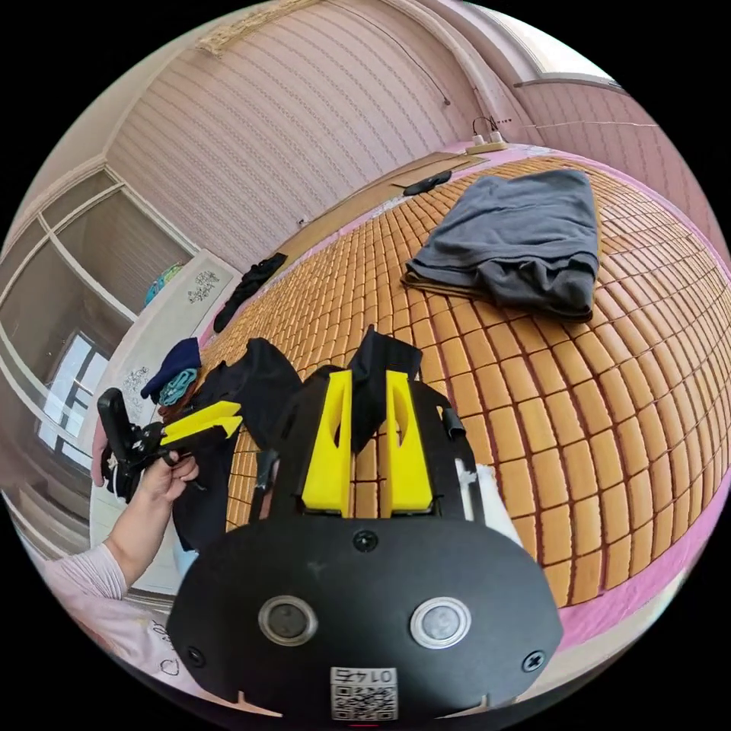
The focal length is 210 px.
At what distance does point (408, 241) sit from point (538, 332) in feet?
1.174

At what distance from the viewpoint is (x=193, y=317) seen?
55.32 inches

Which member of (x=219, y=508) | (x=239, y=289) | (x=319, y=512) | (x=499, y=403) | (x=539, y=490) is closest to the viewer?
(x=319, y=512)

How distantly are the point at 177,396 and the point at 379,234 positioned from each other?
1043 mm

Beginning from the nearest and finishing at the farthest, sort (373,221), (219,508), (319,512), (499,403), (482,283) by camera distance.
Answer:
(319,512) < (499,403) < (482,283) < (219,508) < (373,221)

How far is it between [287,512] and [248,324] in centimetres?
85.5

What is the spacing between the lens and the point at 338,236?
752 millimetres

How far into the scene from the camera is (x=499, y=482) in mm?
135

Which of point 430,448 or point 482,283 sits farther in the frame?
point 482,283

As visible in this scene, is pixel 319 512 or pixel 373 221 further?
pixel 373 221

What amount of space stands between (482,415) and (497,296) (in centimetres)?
13.0

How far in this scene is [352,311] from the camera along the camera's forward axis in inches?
14.86

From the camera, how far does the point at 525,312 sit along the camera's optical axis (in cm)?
19.0

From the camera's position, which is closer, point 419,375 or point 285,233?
point 419,375

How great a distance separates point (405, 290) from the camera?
0.326 m

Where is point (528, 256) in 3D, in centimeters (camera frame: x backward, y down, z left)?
(-16.8, -12.0, -17.3)

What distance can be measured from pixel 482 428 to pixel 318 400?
0.146 metres

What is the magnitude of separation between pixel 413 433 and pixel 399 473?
0.059ft

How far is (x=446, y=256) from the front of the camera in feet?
0.925

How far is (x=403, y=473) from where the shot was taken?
0.213 feet

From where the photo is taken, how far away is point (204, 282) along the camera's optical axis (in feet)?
5.102

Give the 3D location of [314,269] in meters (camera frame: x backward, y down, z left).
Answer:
(-0.662, -0.339, 0.173)

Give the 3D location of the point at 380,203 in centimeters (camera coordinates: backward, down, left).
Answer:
(-74.4, -70.7, -6.3)
